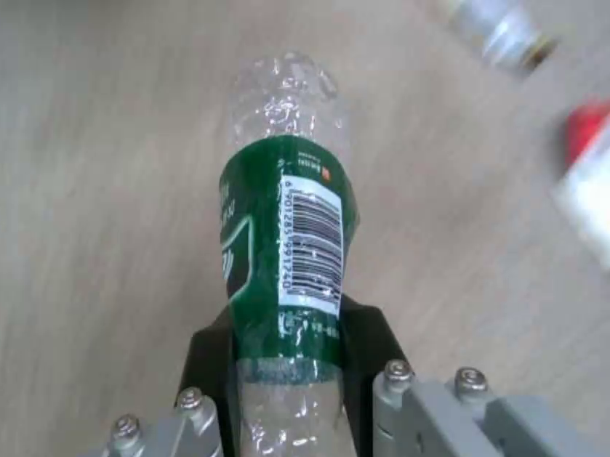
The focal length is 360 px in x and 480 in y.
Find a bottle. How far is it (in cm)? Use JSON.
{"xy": [288, 200], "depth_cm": 10.5}
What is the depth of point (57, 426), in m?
0.169
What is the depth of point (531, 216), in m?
0.282
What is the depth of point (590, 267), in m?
0.273
